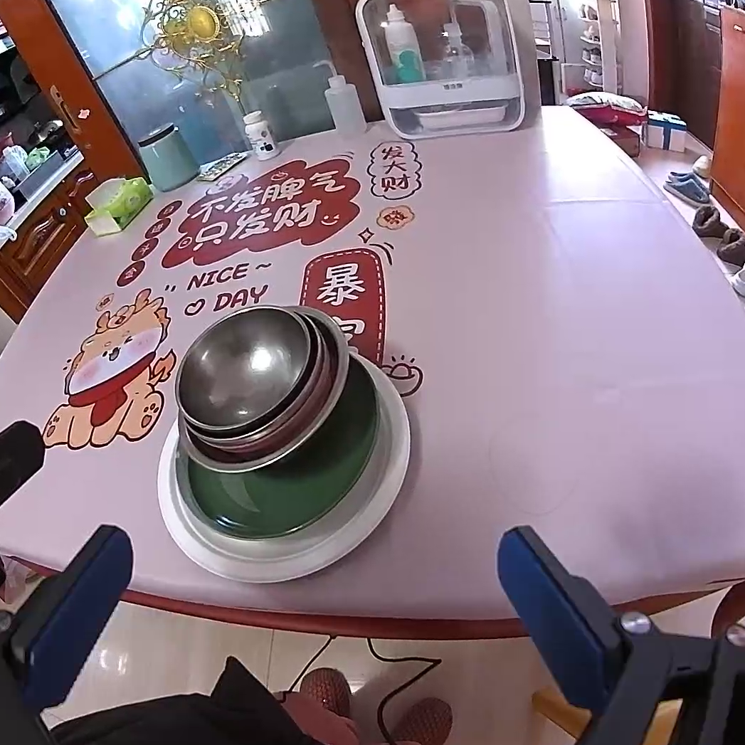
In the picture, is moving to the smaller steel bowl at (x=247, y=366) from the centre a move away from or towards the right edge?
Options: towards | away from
away from
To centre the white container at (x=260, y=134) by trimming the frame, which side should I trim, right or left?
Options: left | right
right
